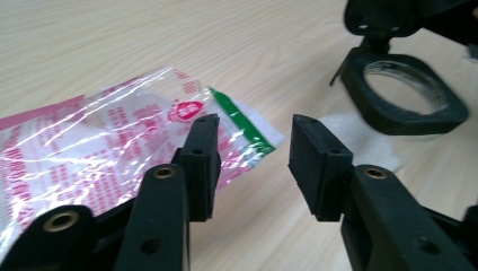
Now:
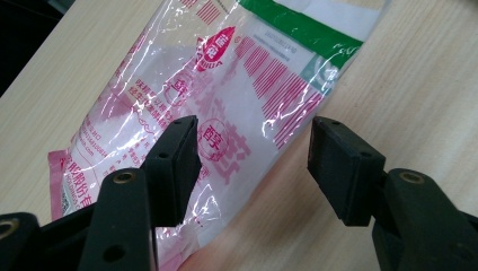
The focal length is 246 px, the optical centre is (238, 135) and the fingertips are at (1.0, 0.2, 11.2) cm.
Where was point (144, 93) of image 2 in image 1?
[120, 118]
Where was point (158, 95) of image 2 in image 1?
[132, 125]
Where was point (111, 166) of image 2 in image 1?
[60, 164]
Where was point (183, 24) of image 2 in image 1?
[170, 85]
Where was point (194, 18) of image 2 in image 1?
[180, 85]
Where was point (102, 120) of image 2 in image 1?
[68, 123]
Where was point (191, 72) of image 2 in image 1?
[163, 119]
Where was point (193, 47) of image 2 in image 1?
[169, 103]
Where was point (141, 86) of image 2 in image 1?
[120, 112]
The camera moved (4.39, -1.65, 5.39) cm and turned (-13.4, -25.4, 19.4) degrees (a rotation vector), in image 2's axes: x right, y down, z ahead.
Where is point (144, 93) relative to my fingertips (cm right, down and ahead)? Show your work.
Same point in image 1: (120, 118)
Lens distortion: small
With the camera's turn undone = (120, 118) rotated by (13.4, 25.4, -19.4) degrees = (226, 83)
Disparity in x = 226 - 144 = 82 px
Pixels from centre = 226 - 238 = -12 px
Depth = (focal length * move right - pixels from centre * move ahead) / disparity = (246 * 4.39 - (-12) * 5.39) / 82 = (1079.94 - (-64.68)) / 82 = 1144.62 / 82 = 14.0 cm
Right of the camera = (x - centre x) * depth / focal length = (144 - 238) * 14.0 / 246 = -5.3 cm
Down from the camera = (y - centre y) * depth / focal length = (93 - 135) * 14.0 / 246 = -2.4 cm
From the fingertips = (right, down, depth) - fingertips = (-5.3, -2.4, 14.0) - (1.0, 0.2, 11.2) = (-6.3, -2.6, 2.8) cm
Between the fingers? no
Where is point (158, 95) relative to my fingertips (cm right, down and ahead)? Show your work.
Same point in image 1: (132, 125)
Lens distortion: small
With the camera's turn undone = (132, 125) rotated by (13.4, 25.4, -19.4) degrees = (237, 86)
Disparity in x = 237 - 158 = 79 px
Pixels from centre = 237 - 238 = -1 px
Depth = (focal length * move right - pixels from centre * move ahead) / disparity = (246 * 4.39 - (-1) * 5.39) / 79 = (1079.94 - (-5.39)) / 79 = 1085.33 / 79 = 13.7 cm
Right of the camera = (x - centre x) * depth / focal length = (158 - 238) * 13.7 / 246 = -4.5 cm
Down from the camera = (y - centre y) * depth / focal length = (95 - 135) * 13.7 / 246 = -2.2 cm
From the fingertips = (right, down, depth) - fingertips = (-4.5, -2.2, 13.7) - (1.0, 0.2, 11.2) = (-5.5, -2.4, 2.5) cm
Between the fingers? no
